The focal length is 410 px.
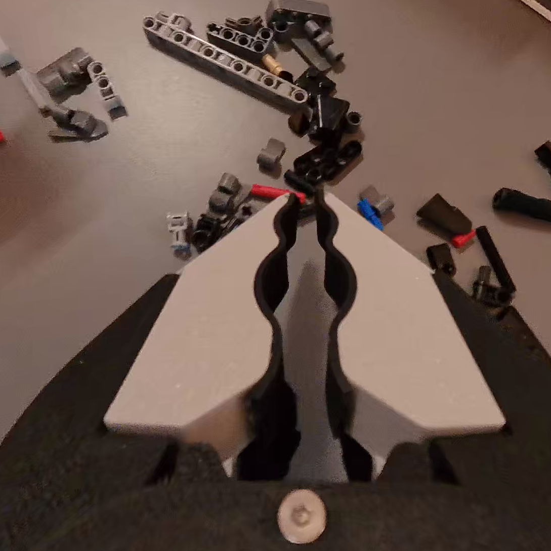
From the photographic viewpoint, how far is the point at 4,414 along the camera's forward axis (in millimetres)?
168

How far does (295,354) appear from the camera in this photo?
0.558 feet

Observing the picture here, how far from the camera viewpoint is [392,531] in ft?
0.17

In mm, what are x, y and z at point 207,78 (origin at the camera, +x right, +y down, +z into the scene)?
(-31, -97, 190)

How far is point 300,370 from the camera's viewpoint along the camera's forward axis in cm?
16.9

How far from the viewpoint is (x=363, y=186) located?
0.594 ft

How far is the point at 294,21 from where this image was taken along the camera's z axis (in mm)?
189

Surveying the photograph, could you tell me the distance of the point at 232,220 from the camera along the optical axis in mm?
176

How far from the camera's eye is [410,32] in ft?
0.63

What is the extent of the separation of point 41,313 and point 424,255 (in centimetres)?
16.1

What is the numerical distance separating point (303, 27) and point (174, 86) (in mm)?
71

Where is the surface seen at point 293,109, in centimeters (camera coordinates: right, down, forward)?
(1.0, -8.1, 18.6)

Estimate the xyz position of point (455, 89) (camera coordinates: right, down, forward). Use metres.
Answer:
(0.091, -0.094, 0.188)

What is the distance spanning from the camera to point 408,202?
0.589ft

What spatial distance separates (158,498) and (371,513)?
1.04 inches
